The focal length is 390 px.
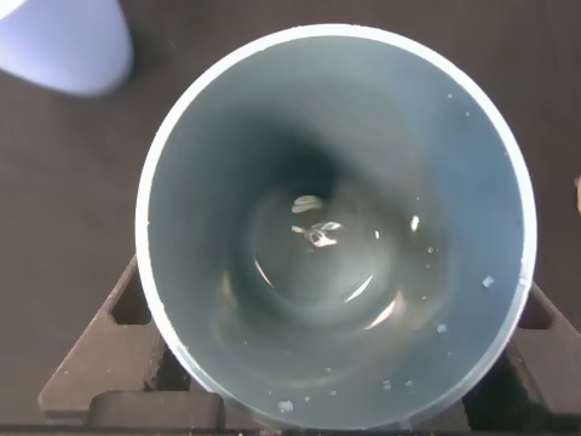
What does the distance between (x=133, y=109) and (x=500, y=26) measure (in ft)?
0.772

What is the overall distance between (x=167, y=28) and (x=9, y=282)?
0.179 meters

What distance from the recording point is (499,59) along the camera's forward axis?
248 mm

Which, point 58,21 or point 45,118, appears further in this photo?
point 45,118

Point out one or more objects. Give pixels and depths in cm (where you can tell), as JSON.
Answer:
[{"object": "water", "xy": [321, 236]}, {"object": "teal-green cup", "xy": [195, 316]}, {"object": "light blue cup", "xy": [49, 44], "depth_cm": 16.7}]

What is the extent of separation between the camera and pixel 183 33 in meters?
0.242

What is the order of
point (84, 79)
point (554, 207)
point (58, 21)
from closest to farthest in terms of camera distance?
point (58, 21), point (84, 79), point (554, 207)

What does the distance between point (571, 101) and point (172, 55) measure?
0.251m

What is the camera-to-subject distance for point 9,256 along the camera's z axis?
22.9 centimetres

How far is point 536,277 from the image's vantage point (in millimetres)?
239

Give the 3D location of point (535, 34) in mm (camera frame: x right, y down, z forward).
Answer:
(156, -117, 250)

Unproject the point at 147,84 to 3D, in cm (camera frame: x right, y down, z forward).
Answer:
(-8.7, -8.1, 23.8)

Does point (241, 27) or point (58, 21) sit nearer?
point (58, 21)

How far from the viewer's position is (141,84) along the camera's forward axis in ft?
0.782

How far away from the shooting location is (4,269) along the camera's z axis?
0.228m

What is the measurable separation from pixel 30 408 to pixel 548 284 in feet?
1.044

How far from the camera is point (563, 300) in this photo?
0.239m

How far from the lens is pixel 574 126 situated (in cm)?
24.6
